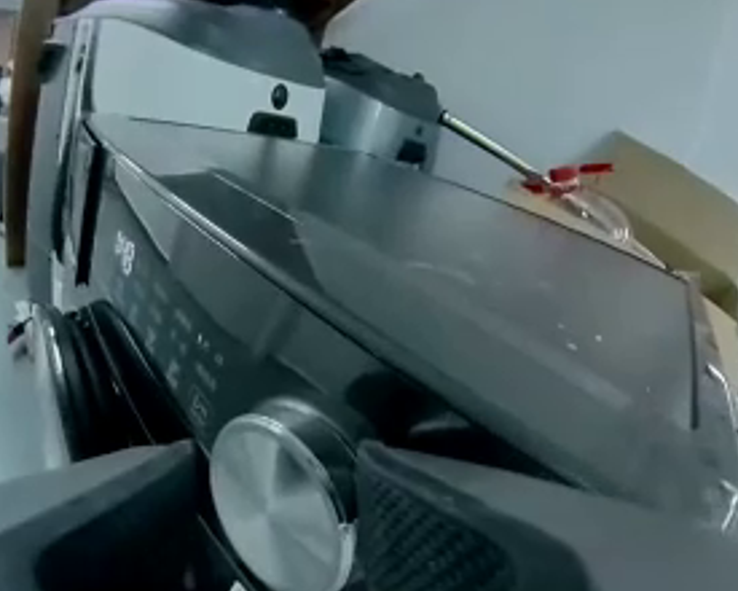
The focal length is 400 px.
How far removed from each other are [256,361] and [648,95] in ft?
5.18

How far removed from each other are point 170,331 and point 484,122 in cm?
159.4

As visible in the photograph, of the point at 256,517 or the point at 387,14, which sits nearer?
the point at 256,517

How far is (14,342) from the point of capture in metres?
1.01

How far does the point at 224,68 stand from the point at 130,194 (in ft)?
1.90

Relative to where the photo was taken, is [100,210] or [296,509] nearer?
[296,509]

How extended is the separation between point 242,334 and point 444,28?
70.20 inches

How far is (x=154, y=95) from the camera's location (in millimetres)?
589

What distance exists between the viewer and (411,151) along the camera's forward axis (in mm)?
1302

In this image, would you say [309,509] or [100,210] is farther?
[100,210]

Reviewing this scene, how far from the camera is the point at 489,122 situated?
1.49m

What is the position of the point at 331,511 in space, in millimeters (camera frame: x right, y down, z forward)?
(-9, 61, 109)

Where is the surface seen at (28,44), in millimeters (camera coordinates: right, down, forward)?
(-1251, -940, 1007)

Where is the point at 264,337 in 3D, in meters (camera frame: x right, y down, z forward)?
(-0.033, 0.014, 0.125)

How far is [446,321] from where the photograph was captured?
12.8 centimetres

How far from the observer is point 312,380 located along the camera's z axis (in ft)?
0.39

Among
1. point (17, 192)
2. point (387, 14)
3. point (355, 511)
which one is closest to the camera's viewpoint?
point (355, 511)

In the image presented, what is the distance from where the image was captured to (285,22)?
0.69 metres

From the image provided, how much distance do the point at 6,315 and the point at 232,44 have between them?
1320 mm

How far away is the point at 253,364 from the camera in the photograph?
0.420 ft

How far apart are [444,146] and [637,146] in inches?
27.66

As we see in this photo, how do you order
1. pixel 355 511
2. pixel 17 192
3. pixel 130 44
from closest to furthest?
pixel 355 511 → pixel 130 44 → pixel 17 192

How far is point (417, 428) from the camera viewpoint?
0.11 m
